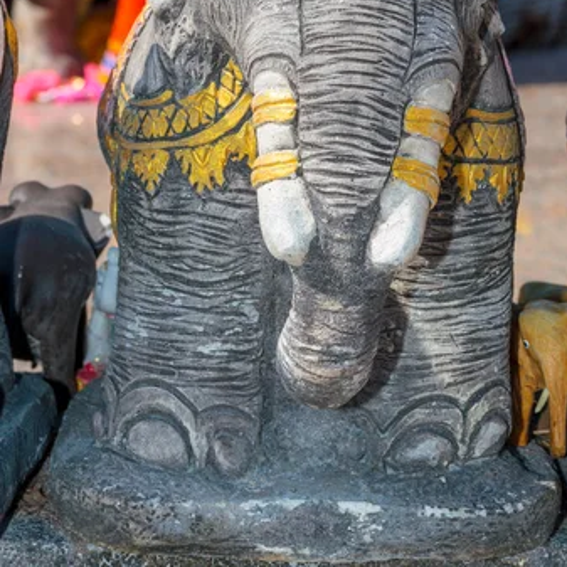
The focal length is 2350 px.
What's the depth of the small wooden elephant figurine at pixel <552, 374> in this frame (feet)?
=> 5.9 ft
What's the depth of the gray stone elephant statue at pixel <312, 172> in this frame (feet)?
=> 5.0 ft
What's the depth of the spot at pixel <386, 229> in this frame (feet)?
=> 5.0 ft
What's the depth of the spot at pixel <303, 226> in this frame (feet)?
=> 5.0 ft
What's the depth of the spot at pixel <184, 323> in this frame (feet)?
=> 5.6 ft
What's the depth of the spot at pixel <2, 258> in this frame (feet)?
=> 6.4 ft
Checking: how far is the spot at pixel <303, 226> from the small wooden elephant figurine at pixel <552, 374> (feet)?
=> 1.2 ft
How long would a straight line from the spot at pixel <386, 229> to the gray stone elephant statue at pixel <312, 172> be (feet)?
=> 0.2 ft
